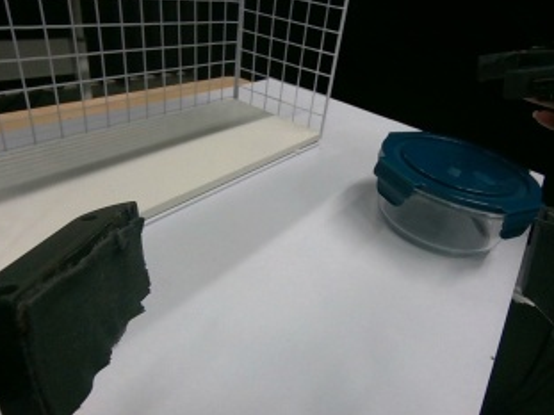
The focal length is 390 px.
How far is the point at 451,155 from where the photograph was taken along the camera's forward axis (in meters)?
0.380

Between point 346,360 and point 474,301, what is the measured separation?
12.9 cm

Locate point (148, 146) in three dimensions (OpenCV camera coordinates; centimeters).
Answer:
(-13.4, -6.4, 41.3)

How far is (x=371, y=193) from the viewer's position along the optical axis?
0.423m

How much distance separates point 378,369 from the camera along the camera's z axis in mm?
234

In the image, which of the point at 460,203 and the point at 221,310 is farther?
the point at 460,203

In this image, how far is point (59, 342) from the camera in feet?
0.210

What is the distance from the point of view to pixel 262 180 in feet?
1.357

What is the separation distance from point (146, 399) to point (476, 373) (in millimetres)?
197

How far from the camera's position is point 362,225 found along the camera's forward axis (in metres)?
0.368

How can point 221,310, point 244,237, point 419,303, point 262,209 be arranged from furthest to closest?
point 262,209 > point 244,237 > point 419,303 > point 221,310

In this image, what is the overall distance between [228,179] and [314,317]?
0.594 feet

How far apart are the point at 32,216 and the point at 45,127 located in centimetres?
17.2

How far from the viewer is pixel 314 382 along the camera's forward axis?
222mm

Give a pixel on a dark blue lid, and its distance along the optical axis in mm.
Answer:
[456, 173], 359 mm

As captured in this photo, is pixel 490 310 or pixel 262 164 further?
pixel 262 164

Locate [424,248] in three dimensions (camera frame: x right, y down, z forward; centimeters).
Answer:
(13.6, 3.8, 34.9)

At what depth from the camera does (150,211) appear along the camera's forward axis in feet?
1.063
